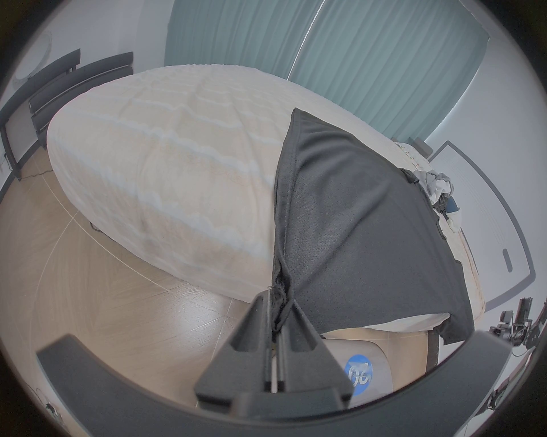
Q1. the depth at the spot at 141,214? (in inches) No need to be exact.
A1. 5 inches

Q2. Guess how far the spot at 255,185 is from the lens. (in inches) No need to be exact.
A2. 6 inches

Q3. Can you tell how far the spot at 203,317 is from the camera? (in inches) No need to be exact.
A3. 15 inches

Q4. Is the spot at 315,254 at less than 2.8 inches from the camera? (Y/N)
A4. N

